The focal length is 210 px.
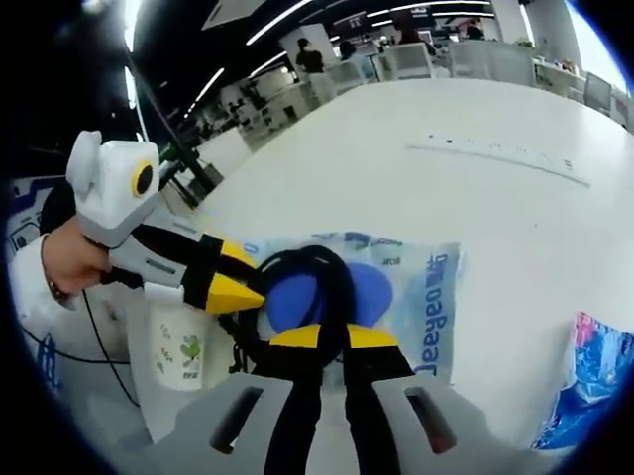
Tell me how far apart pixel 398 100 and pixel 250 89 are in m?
5.11

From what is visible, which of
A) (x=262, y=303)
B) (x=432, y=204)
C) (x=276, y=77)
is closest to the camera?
(x=262, y=303)

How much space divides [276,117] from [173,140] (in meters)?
4.32

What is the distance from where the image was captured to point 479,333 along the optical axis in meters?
0.10

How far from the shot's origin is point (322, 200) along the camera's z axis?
262 millimetres

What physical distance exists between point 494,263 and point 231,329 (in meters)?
0.22

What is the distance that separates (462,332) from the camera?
4.13 inches

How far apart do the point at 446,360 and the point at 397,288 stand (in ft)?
0.22

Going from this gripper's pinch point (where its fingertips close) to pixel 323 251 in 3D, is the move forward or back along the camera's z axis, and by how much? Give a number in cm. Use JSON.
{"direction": "forward", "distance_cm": 4.5}

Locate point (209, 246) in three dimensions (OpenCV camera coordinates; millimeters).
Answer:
(-104, 13, 163)

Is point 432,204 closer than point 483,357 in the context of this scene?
No

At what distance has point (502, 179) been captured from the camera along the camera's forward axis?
0.17m

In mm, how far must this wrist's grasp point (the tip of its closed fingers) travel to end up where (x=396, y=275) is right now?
49

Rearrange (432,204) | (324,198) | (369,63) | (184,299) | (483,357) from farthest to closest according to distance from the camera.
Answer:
(369,63) > (324,198) > (432,204) > (184,299) > (483,357)

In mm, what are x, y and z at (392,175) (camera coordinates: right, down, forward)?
(80, -69, 242)

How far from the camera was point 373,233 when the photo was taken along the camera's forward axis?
7.63 inches

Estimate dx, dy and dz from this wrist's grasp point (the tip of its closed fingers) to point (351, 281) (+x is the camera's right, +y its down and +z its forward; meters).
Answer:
(0.006, -0.019, 0.024)

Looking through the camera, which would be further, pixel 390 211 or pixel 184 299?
pixel 390 211

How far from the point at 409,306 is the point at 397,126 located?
0.33 metres

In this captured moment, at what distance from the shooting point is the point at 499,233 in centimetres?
13.5

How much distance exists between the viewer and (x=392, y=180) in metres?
0.24

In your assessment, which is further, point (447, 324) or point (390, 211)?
point (390, 211)

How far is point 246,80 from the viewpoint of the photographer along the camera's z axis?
150.98 inches

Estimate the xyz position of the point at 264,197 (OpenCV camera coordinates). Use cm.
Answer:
(-10.4, -5.8, 33.5)

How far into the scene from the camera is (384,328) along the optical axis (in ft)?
0.40

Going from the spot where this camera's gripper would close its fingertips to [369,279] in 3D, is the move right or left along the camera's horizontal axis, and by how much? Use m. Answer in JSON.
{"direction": "right", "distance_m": 0.020}
